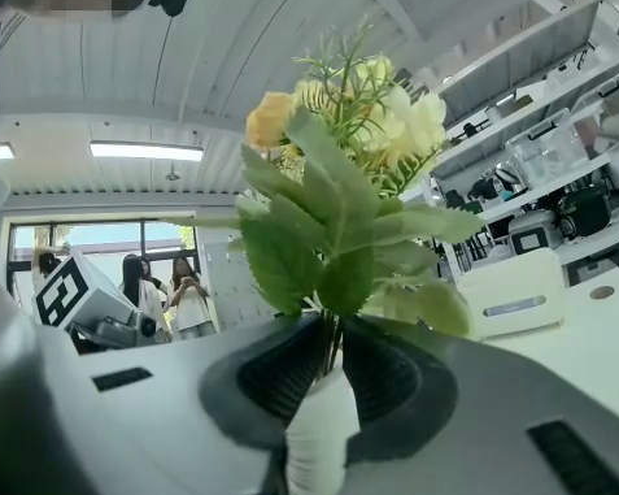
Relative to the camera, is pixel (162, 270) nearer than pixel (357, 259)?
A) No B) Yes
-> A) No
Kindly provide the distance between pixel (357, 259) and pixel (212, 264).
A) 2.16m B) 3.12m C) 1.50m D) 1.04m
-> B) 3.12m
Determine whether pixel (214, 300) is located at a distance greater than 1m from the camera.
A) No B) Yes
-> B) Yes
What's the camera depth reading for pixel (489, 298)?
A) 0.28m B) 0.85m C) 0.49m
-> A) 0.28m
